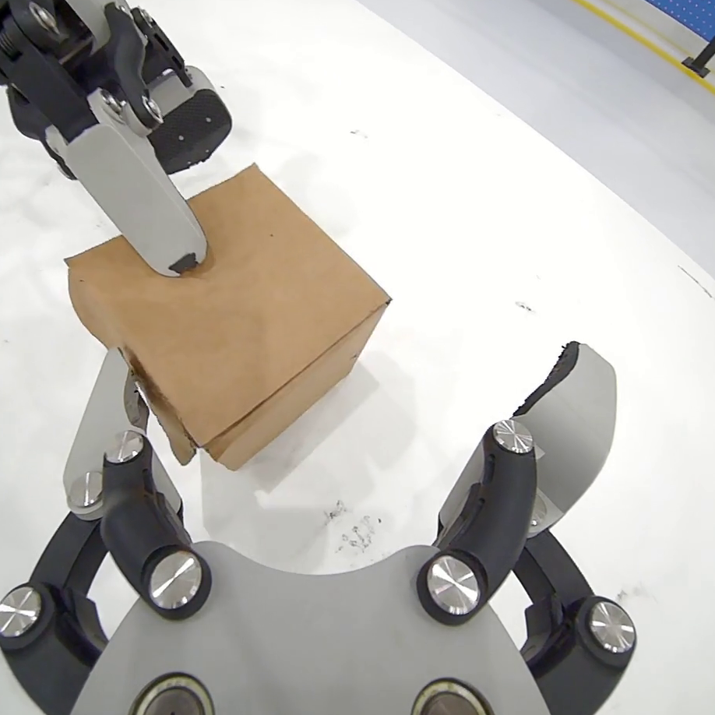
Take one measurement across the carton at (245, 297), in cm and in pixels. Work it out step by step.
Physical size ≈ 7.9 cm
Opposite edges: (138, 374), (330, 238)
Size in pixels = sqrt((330 - 138)^2 + (374 - 238)^2) = 235 px
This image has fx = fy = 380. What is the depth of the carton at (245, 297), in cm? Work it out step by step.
Depth = focal length * physical size / size in pixels = 380 * 7.9 / 235 = 12.8 cm
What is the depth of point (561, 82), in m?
1.536
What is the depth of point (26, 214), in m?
0.228
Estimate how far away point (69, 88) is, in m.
0.098
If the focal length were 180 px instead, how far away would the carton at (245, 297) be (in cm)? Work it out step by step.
Depth = focal length * physical size / size in pixels = 180 * 7.9 / 235 = 6.1 cm
